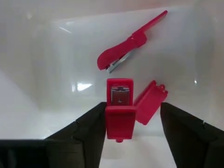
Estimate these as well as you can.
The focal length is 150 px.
Calculate the distance from the small red stapler at column 119, row 109 to the open red stapler at column 110, row 117. -> 7 mm.
How far does the open red stapler at column 110, row 117 lie from the point of view of this shot? -> 96 mm.
how far is it the spot at column 36, row 43 to the spot at column 30, row 135 -> 97 mm.
In terms of depth, which comes first from the camera: the spot at column 65, row 47 or the small red stapler at column 119, row 109? -> The small red stapler at column 119, row 109.
Pick the farther one: the spot at column 148, row 103 or the spot at column 30, row 135. -> The spot at column 30, row 135.
dist the spot at column 148, row 103 to the spot at column 175, row 97? -> 33 mm.
From where this photo was taken, how far away is the spot at column 36, row 43? -> 159 mm.
